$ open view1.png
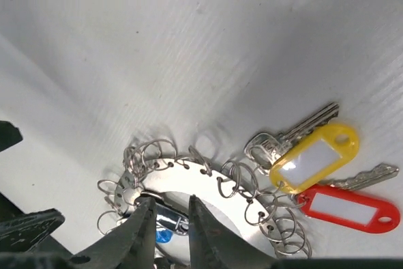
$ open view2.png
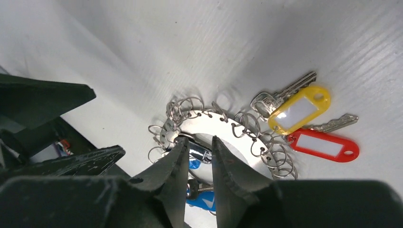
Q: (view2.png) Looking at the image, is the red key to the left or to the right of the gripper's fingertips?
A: right
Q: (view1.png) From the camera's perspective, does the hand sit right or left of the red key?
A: left
